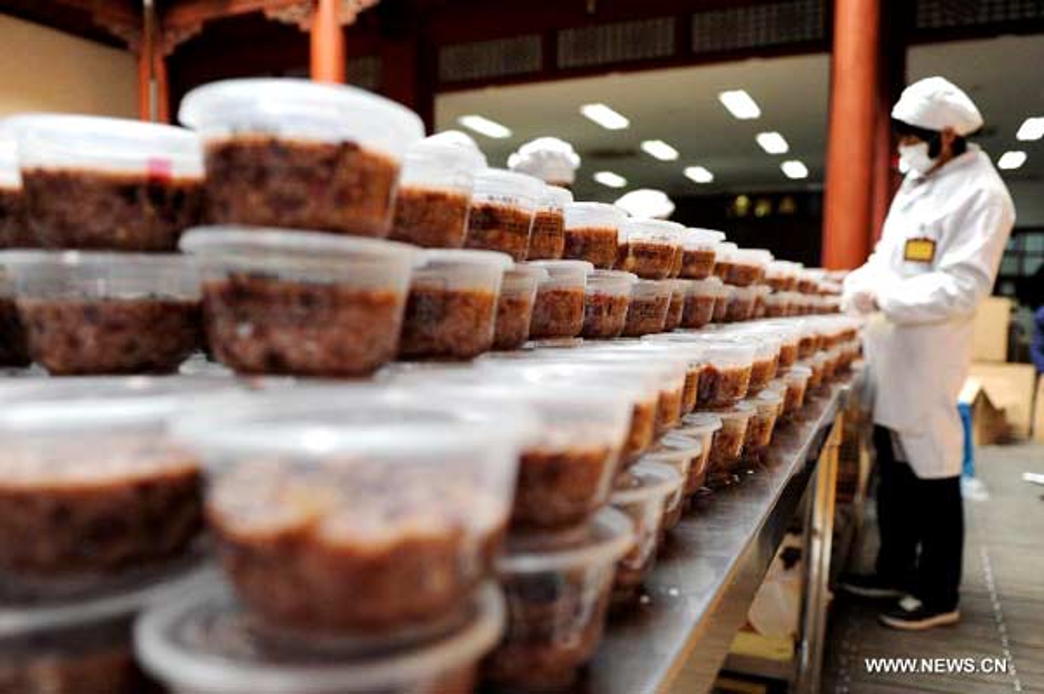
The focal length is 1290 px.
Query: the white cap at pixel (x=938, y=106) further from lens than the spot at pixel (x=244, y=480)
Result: yes
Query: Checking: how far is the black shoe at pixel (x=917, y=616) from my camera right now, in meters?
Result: 3.781 meters
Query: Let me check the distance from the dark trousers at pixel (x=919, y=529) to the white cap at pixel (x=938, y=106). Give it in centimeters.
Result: 127.1 centimeters
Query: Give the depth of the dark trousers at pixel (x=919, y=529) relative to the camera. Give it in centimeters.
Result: 393.8 centimeters
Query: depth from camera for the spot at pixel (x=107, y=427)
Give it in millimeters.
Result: 1729 millimeters
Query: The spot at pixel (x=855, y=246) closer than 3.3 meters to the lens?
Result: no
